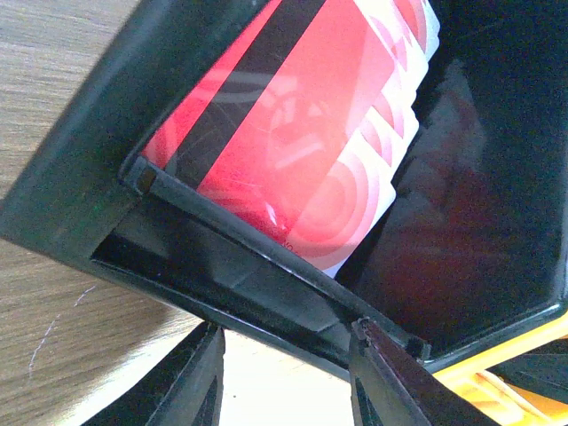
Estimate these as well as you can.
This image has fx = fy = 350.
**The surface at <308, 104> or the surface at <102, 399>, which one's closer? Use a full sentence.**
Between the surface at <102, 399> and the surface at <308, 104>, the one that comes first in depth is the surface at <102, 399>.

**camera to the surface at <119, 360> distance pls
[millimeters] Use a full sentence.**
Looking through the camera, the surface at <119, 360> is about 94 millimetres away.

**Which one is deeper in the image, the surface at <59, 15> or the surface at <518, 125>? Use a full sentence.**
In this photo, of the surface at <518, 125> and the surface at <59, 15>, the more distant one is the surface at <518, 125>.

**Would you say the surface at <351, 160> or the surface at <311, 269> is farther from the camera? Use a full sentence.**
In terms of distance to the camera, between the surface at <351, 160> and the surface at <311, 269> the larger belongs to the surface at <351, 160>.

**How far is the surface at <102, 399> located from the surface at <518, 125> in millimeters? Use a full sentence.**
From the surface at <102, 399> to the surface at <518, 125> it is 165 millimetres.

